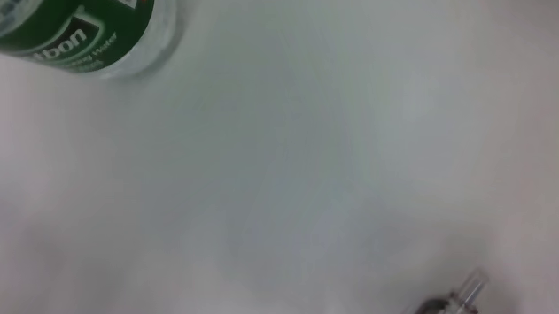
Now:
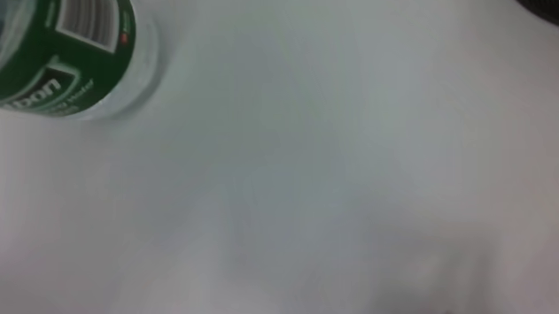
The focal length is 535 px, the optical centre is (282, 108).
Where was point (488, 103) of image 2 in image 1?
[496, 57]
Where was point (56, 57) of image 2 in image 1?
[81, 7]
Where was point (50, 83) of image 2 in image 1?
[77, 34]
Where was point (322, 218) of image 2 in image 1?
[334, 170]
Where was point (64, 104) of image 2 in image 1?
[89, 57]
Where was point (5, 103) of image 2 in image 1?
[34, 53]
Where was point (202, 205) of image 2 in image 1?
[219, 159]
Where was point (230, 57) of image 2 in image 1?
[245, 18]
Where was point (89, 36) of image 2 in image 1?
out of view
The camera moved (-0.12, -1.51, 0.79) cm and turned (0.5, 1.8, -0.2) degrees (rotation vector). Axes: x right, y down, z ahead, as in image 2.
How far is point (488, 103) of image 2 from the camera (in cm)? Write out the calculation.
Match in image 1: (496, 57)
Lens distortion: small
Without the rotation = (496, 57) rotated by (-0.5, -1.8, 0.2) degrees = (477, 63)
Shift in y = 63 - 103 = -40 px
Pixels from centre = 63 - 108 = -45 px
Depth = (focal length * move down - pixels from centre * move ahead) / shift = (535 * (-1.51) - (-45) * 0.79) / (-40) = (-807.85 - (-35.55)) / (-40) = -772.3 / (-40) = 19.3 cm
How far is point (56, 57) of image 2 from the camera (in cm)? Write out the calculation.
Match in image 1: (81, 7)
Lens distortion: small
Without the rotation = (81, 7) rotated by (-0.5, -1.8, 0.2) degrees = (62, 10)
Shift in y = 10 - 57 = -47 px
Pixels from centre = 10 - 108 = -98 px
Depth = (focal length * move down - pixels from centre * move ahead) / shift = (535 * (-1.51) - (-98) * 0.79) / (-47) = (-807.85 - (-77.42)) / (-47) = -730.43 / (-47) = 15.5 cm
